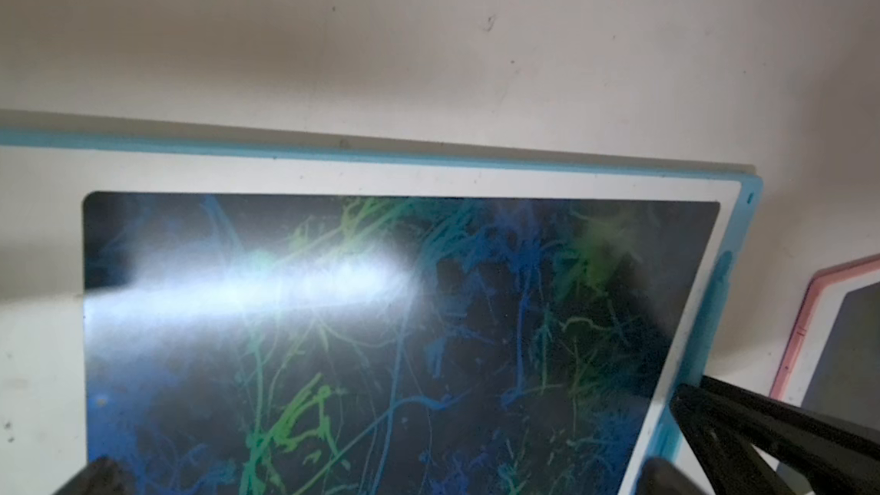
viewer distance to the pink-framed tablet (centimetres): 35
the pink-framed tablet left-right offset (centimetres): 32 to the right
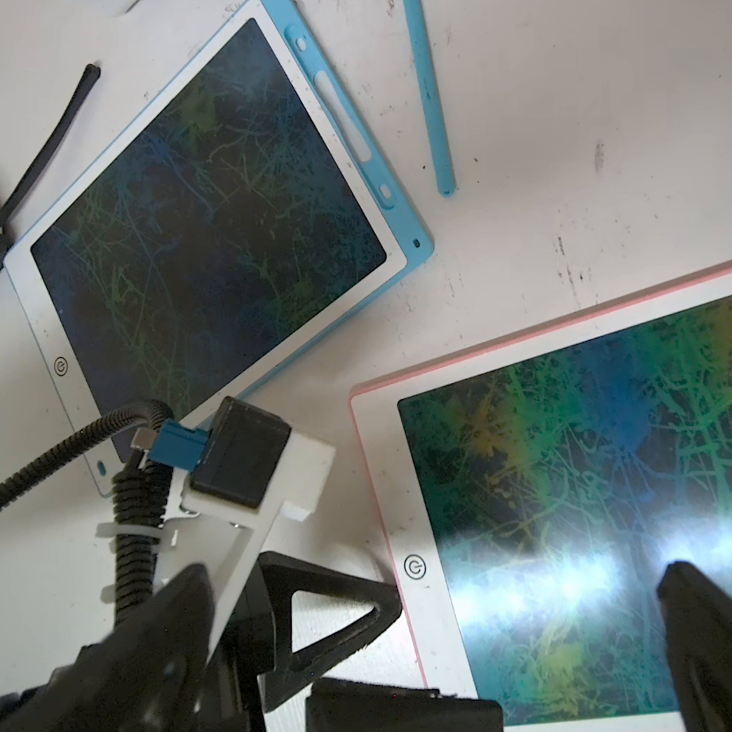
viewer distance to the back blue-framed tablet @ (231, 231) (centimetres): 29
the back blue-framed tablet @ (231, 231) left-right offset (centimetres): 12 to the left
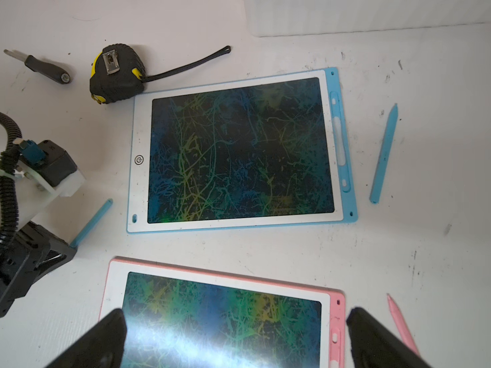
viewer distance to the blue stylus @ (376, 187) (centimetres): 26
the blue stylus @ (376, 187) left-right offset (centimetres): 16 to the right
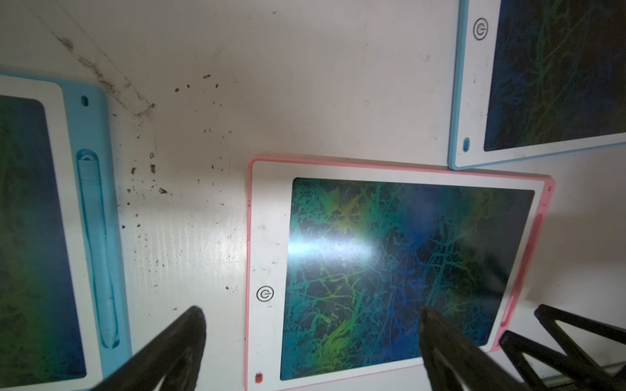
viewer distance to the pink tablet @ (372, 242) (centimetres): 18
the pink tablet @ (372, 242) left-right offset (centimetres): 5 to the right
